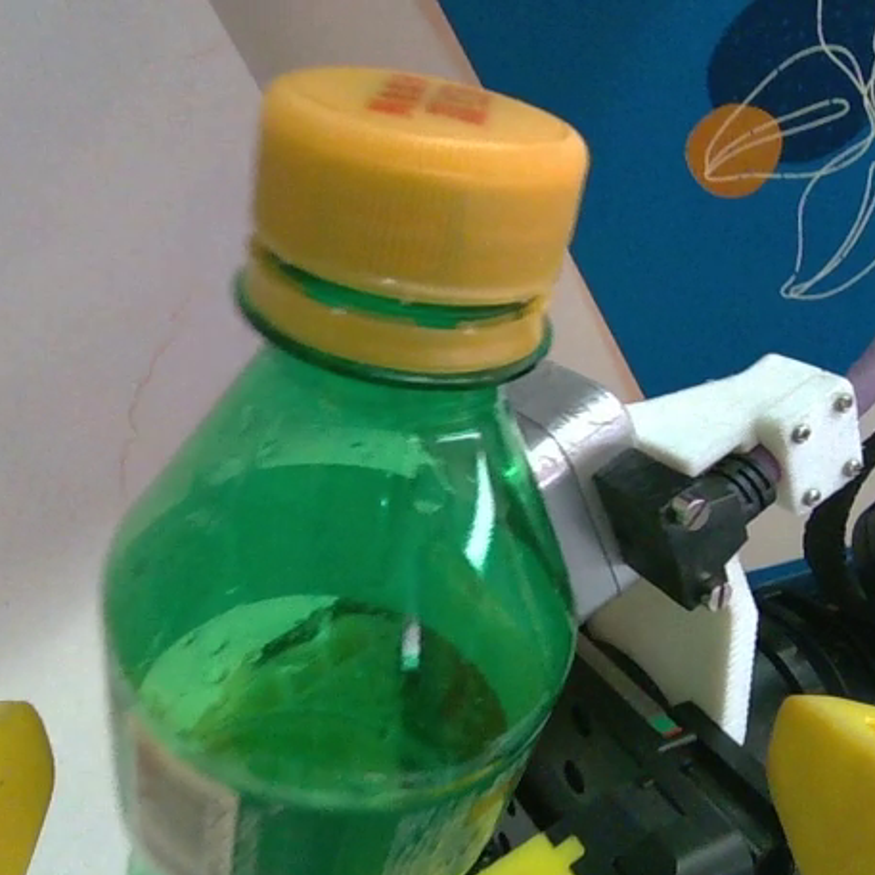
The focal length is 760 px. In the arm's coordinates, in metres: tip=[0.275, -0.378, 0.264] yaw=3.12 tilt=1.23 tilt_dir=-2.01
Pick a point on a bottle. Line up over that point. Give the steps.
Bottle: at (337, 588)
Going straight down, the gripper lands at: (407, 738)
Gap right in the picture ≈ -0.023 m
Gap up in the picture ≈ 0.009 m
Picture right, in the arm's axes = (cos(yaw), sin(yaw)) = (cos(3.12), sin(3.12)) = (-1.000, 0.022)
Picture up, in the arm's axes = (-sin(yaw), cos(yaw)) = (-0.022, -1.000)
Move = gap right · picture right + gap up · picture up = -0.023 · (-1.000, 0.022) + 0.009 · (-0.022, -1.000) = (0.023, -0.010) m
Goal = tip + move = (0.275, -0.378) + (0.023, -0.010) = (0.298, -0.388) m
Length of the move = √(0.023² + (-0.010)²) = 0.025 m
Already lined up (within 0.02 m)? 0.025 ≥ 0.02, so no
